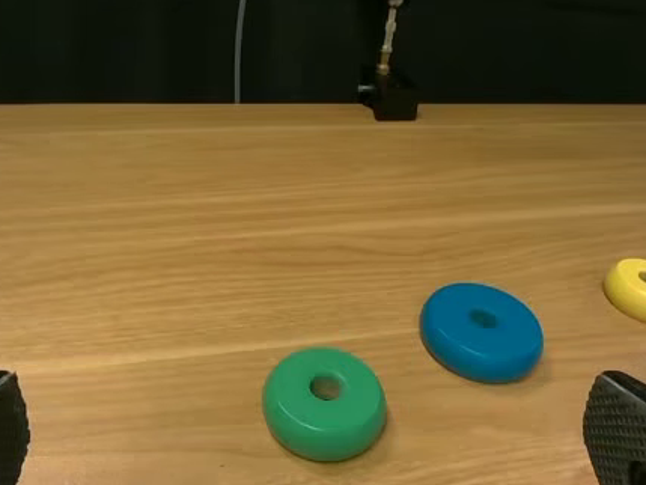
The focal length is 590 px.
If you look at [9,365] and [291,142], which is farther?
[291,142]

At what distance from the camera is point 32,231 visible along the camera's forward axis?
15.02 inches

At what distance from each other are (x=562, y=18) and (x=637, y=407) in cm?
77.1

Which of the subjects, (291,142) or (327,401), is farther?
(291,142)

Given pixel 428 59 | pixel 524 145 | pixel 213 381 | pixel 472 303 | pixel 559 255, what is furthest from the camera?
pixel 428 59

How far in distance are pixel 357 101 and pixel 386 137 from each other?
0.135 meters

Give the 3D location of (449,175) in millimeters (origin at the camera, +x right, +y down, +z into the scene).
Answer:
(111, -59, 520)

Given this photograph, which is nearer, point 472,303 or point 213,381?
point 213,381

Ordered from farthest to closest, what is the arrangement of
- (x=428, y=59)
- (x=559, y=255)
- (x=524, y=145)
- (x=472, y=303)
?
(x=428, y=59) > (x=524, y=145) > (x=559, y=255) > (x=472, y=303)

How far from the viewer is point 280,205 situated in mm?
445

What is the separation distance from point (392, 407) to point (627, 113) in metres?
0.589

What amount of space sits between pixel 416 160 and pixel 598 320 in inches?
8.73

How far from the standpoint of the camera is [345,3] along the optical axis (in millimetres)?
632

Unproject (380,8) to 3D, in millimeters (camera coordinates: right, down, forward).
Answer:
(60, -248, 611)

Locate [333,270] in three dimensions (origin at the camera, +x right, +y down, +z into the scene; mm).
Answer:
(6, 18, 386)

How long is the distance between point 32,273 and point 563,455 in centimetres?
30.4

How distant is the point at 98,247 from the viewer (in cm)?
37.5

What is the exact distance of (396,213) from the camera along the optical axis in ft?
1.499

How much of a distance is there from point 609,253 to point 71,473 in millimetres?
383

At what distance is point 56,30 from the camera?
577 millimetres

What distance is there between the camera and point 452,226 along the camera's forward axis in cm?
44.9

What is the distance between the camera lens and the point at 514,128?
634mm

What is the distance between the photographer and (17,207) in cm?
40.1
